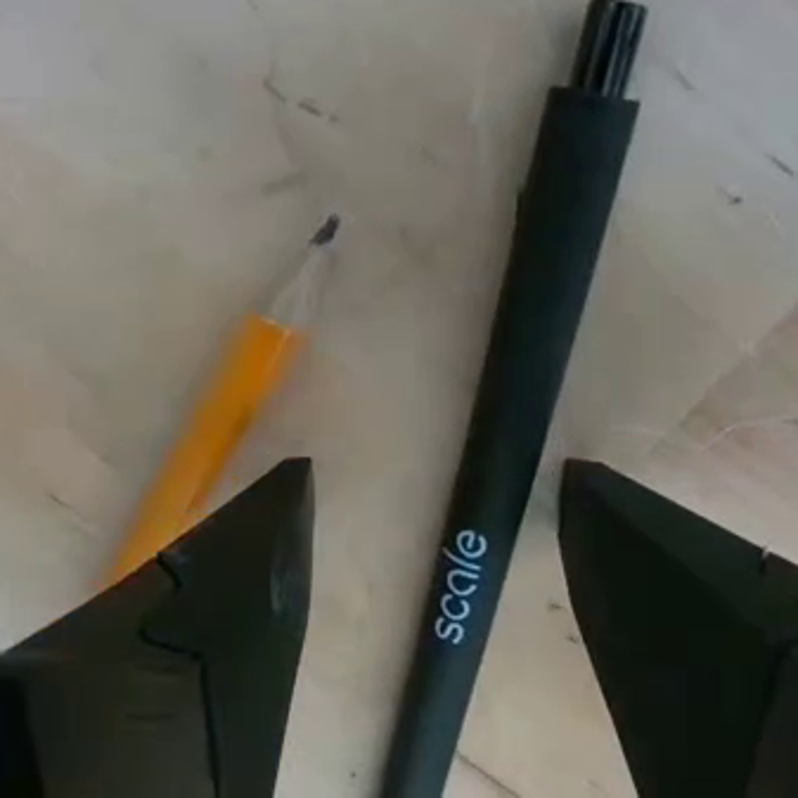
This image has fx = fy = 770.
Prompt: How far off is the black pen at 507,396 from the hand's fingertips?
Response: 0.020 meters.

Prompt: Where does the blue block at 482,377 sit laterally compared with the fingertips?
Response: Not in the image.

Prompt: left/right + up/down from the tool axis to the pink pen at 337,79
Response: No pink pen visible.

